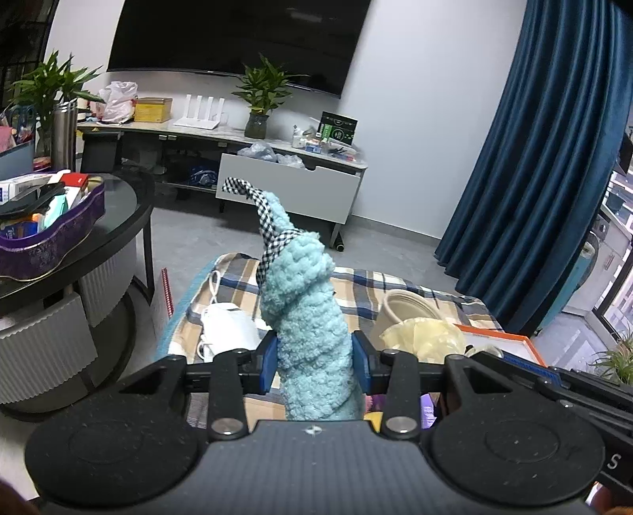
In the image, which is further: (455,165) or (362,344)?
(455,165)

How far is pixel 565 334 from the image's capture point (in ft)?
4.04

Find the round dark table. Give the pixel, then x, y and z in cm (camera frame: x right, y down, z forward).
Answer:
(118, 221), at (-29.5, -7.3, 35.4)

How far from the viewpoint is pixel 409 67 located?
3.455 feet

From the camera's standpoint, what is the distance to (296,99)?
45.26 inches

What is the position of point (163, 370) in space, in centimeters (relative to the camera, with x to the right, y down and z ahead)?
(-5.1, 3.2, 8.2)

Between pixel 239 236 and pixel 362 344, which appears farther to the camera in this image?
pixel 239 236

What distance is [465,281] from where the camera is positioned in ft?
3.94

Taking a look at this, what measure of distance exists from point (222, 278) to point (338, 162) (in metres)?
0.81

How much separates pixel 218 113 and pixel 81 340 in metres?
1.16

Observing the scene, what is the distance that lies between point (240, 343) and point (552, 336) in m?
1.64

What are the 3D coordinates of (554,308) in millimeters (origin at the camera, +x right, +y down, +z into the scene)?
(949, 148, 892)

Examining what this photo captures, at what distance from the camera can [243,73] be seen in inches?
40.17

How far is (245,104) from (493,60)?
1.25 m

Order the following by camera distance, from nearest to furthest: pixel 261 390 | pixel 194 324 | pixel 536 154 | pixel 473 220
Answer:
pixel 261 390
pixel 194 324
pixel 536 154
pixel 473 220

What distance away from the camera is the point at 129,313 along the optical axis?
2.107 feet

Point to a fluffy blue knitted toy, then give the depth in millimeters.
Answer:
[309, 317], 119 millimeters

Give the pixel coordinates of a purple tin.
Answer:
[55,241]

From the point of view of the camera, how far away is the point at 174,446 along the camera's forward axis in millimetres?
47

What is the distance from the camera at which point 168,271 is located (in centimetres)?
87.5
